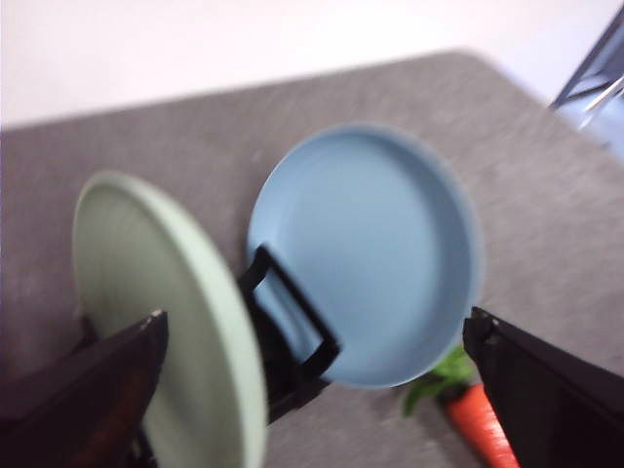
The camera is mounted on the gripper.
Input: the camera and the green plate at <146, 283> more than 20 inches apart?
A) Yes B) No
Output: B)
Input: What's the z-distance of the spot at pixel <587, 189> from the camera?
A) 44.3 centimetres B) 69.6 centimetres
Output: B)
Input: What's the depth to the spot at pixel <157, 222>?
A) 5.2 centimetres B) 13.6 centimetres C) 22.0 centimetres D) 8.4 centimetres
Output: C)
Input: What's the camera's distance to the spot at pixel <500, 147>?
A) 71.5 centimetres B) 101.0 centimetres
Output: A)
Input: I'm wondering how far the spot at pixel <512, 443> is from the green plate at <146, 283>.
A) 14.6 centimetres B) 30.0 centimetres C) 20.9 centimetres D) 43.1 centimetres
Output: C)
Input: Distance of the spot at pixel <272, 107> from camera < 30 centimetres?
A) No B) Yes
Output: A)
